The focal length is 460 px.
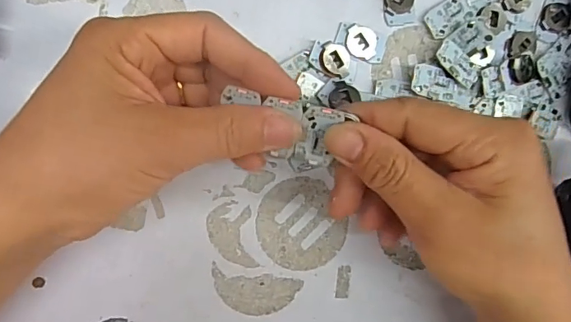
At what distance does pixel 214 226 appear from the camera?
0.873ft

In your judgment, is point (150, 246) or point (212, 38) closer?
point (212, 38)

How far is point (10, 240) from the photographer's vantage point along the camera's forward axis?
0.171 meters

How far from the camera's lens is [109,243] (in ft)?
0.846

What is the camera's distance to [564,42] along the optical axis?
0.287m

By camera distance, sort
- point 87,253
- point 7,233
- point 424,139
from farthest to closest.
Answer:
1. point 87,253
2. point 424,139
3. point 7,233

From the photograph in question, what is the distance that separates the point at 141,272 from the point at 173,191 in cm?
4.8

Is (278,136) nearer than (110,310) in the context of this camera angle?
Yes

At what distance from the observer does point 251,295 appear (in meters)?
0.272

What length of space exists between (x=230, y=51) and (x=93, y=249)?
0.477ft

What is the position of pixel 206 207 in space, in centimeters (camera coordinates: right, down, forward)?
(-4.5, 2.6, 26.5)

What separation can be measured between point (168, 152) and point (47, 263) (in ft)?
0.433

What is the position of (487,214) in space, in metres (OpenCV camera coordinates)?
(0.079, 0.021, 0.183)

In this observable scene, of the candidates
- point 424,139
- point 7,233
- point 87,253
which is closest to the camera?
point 7,233

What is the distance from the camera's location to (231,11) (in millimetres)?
260

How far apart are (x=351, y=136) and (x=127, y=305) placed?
0.162m

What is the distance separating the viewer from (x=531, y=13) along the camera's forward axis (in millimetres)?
286

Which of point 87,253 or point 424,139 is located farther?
point 87,253

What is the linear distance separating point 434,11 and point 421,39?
0.057ft

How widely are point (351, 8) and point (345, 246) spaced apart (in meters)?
0.140

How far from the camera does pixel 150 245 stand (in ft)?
0.854

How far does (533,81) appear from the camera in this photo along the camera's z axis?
284 mm

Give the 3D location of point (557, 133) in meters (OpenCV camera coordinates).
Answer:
(0.171, -0.018, 0.294)
